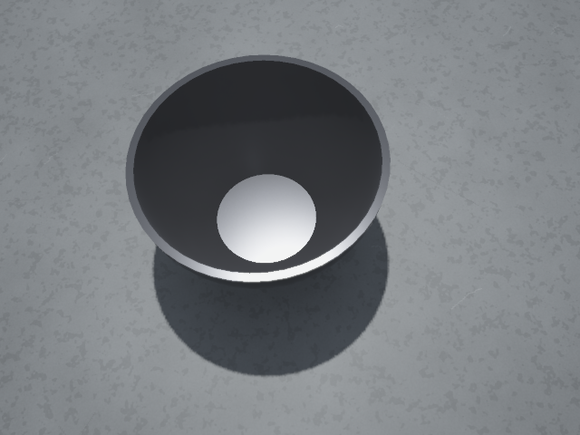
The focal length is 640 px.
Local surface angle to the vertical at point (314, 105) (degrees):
21 deg
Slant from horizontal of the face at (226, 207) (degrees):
0 deg
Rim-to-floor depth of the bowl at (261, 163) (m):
0.049 meters
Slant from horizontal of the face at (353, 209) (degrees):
61 deg
